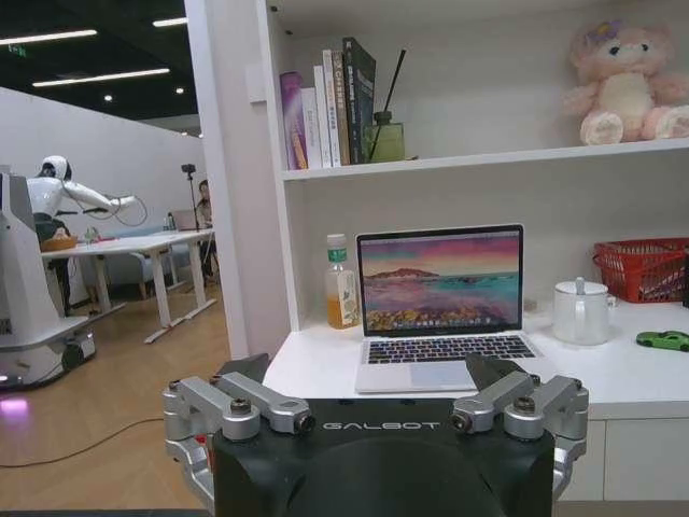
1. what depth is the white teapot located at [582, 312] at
approx. 72 cm
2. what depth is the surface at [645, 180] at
approx. 103 cm
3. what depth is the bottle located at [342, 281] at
approx. 91 cm
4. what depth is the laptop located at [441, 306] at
approx. 80 cm
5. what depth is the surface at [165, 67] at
approx. 546 cm
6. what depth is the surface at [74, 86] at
approx. 541 cm
